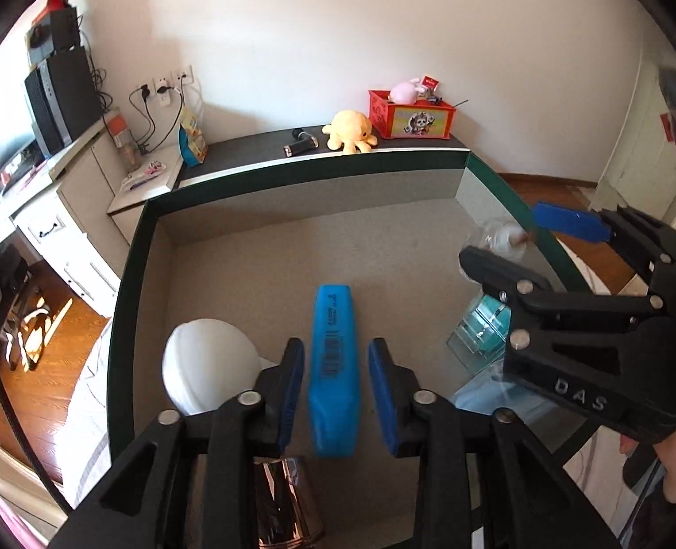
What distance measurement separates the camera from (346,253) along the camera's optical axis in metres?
0.206

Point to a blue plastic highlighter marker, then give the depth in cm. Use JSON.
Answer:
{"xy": [334, 366], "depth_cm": 13.4}

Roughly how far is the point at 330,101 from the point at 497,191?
42.89 inches

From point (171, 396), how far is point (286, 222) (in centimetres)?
16.8

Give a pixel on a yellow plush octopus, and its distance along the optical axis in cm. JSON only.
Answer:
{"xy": [352, 128], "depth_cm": 86.4}

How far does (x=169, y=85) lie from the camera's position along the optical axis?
0.741 metres

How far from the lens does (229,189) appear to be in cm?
18.5

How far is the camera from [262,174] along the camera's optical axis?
0.184 m

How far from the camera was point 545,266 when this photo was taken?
15.4 cm

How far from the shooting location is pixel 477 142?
1.324 meters

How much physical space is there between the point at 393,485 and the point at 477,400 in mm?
64

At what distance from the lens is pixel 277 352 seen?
15.7 cm

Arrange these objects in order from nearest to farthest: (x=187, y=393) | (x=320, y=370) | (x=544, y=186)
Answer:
(x=187, y=393)
(x=320, y=370)
(x=544, y=186)

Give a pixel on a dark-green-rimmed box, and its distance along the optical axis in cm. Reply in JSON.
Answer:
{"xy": [131, 268], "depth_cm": 13.8}

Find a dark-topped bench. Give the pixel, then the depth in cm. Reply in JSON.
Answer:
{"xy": [251, 148], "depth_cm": 95.6}

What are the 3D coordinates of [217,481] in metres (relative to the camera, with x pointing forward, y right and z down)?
(0.043, -0.026, 0.046)

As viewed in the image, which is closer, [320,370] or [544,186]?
[320,370]

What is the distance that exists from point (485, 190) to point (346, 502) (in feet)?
0.808

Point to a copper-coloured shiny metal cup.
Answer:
(282,506)

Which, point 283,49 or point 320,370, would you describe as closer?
point 320,370

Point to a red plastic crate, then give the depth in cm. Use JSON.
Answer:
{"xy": [411, 113], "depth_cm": 93.1}

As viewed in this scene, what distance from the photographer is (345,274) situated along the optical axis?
0.194 metres

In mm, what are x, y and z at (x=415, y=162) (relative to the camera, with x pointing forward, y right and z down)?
(212, 66, -95)
